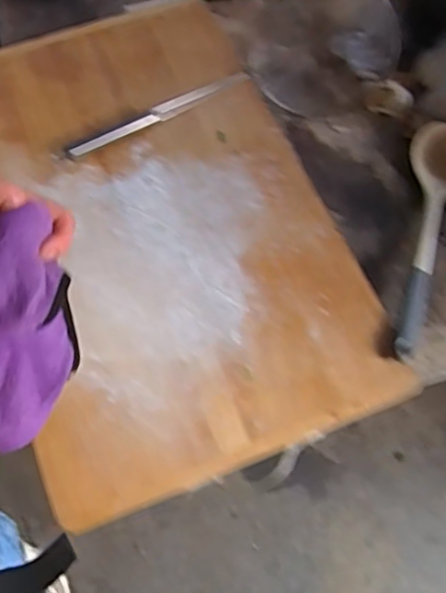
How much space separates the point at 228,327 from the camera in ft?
2.112

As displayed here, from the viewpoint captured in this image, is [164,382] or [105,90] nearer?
[164,382]

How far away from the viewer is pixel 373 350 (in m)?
0.658

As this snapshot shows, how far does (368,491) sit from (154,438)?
84.2cm

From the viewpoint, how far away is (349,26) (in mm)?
823

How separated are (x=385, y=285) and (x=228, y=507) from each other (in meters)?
0.714

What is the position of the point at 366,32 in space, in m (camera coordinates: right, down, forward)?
(0.188, -0.355, 0.801)

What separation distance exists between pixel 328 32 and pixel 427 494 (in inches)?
36.87

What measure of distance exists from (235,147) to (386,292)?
244 millimetres

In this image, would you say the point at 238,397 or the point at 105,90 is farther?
the point at 105,90

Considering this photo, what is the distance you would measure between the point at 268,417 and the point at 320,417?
0.171 ft

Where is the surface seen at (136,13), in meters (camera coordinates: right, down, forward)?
(-0.118, -0.386, 0.774)

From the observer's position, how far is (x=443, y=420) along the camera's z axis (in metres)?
1.353

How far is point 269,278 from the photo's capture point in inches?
26.55

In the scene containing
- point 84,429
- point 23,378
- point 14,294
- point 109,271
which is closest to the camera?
point 14,294

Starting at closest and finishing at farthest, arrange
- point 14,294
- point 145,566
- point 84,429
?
point 14,294
point 84,429
point 145,566

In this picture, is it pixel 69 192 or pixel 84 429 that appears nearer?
pixel 84 429

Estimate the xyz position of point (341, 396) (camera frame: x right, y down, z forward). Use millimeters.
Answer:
(113, 95, 640)

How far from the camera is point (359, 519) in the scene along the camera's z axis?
1312 mm

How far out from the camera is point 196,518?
4.099 feet

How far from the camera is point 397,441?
4.395 ft

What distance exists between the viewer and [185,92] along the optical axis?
0.745m

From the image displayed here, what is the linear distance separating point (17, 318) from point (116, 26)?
20.73 inches
